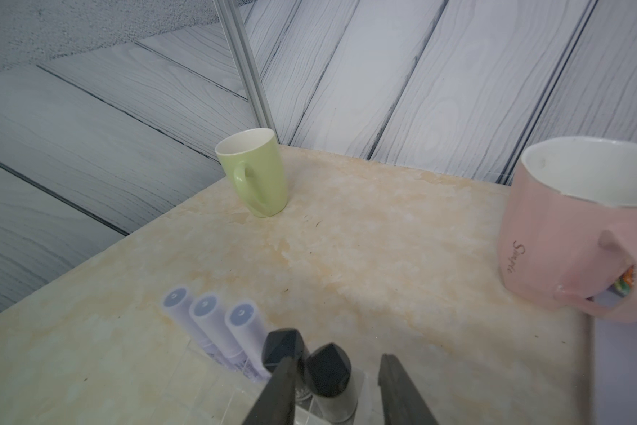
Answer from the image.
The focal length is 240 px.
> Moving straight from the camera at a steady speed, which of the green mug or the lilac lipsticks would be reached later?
the green mug
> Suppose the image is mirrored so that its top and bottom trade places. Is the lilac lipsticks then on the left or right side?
left
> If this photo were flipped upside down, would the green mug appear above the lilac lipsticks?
no
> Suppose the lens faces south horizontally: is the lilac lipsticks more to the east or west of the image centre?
east
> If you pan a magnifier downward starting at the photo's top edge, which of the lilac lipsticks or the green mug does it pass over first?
the green mug
